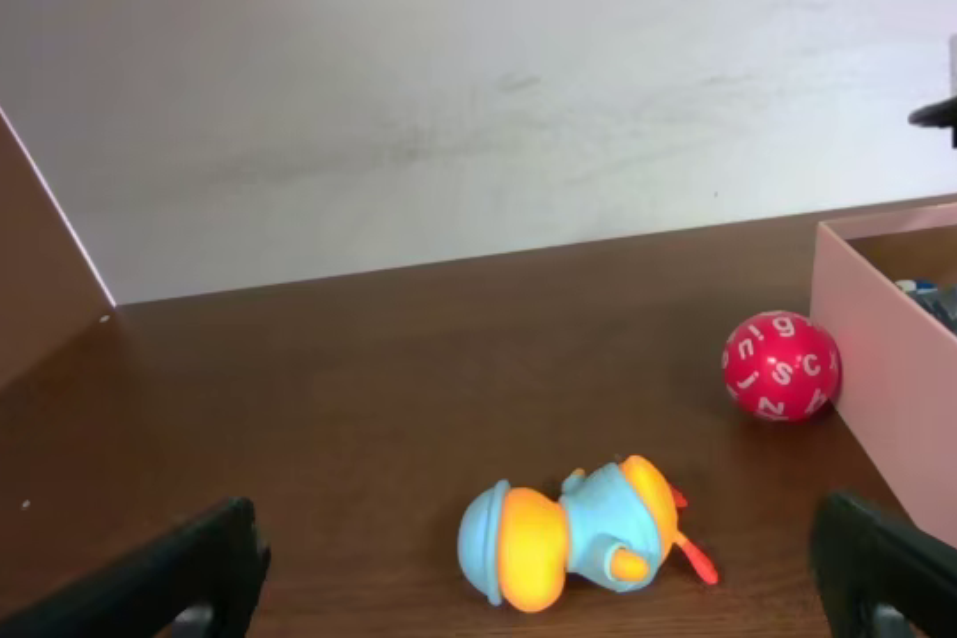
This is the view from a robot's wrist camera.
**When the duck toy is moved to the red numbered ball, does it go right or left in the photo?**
right

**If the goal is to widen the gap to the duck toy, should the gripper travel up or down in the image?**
up

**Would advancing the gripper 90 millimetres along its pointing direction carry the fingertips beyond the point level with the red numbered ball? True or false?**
false

